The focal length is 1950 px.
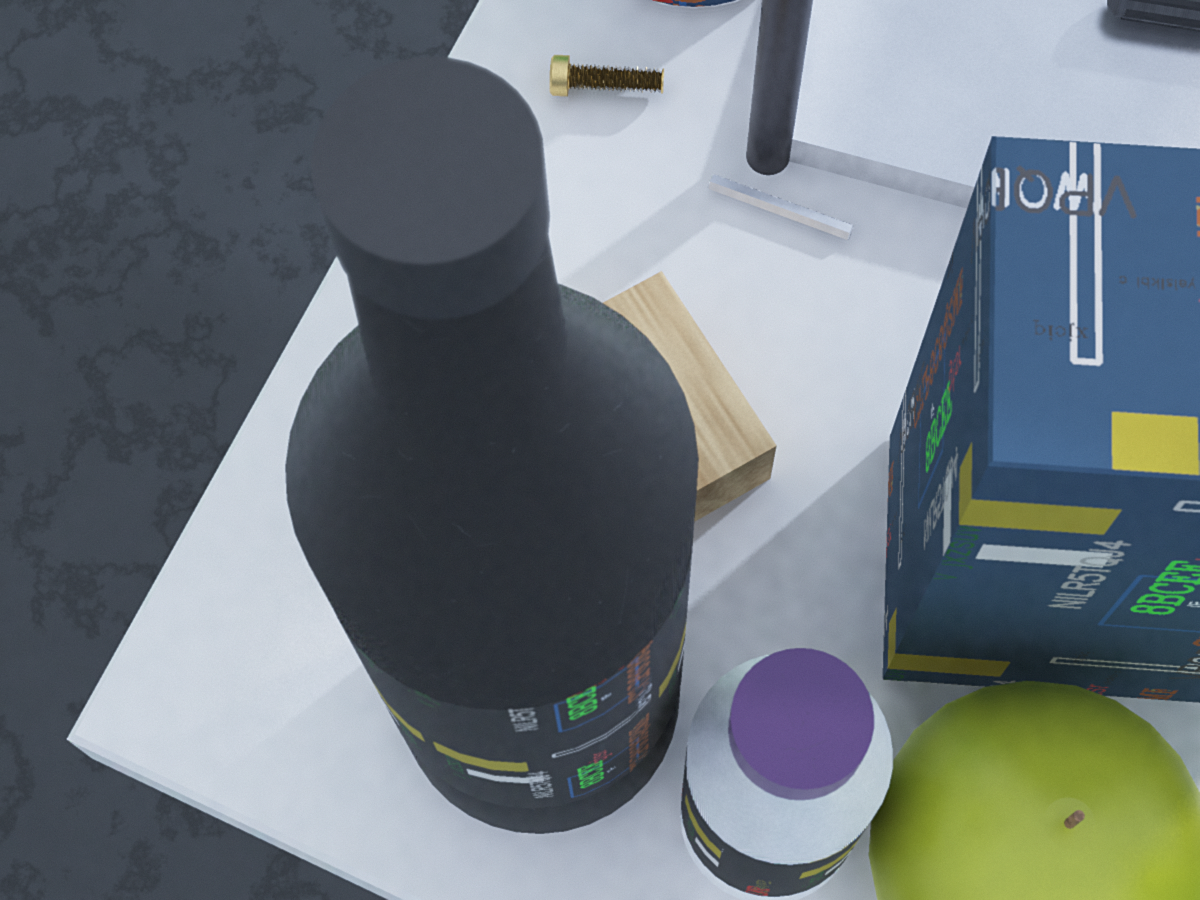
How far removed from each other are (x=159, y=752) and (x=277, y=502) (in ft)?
0.251

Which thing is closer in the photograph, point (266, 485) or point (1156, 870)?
point (1156, 870)

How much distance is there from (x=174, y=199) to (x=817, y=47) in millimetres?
835

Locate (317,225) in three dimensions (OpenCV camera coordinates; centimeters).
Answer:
(-19.2, -15.3, 132.9)

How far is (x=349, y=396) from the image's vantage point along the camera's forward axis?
320 mm

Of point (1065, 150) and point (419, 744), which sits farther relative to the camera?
point (419, 744)

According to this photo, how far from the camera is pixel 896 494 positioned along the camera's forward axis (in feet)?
1.730

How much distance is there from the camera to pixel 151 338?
1.303 meters

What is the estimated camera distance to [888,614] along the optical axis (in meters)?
0.527

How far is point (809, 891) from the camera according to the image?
505 millimetres

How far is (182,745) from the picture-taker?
1.739 feet

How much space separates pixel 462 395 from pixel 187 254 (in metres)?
1.076

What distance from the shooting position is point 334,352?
353 millimetres

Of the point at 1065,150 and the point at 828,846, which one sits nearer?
the point at 1065,150

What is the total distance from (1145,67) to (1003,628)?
200mm

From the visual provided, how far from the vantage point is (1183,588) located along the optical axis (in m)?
0.433

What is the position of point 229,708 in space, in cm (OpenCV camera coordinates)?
(-10.1, 7.1, 53.3)
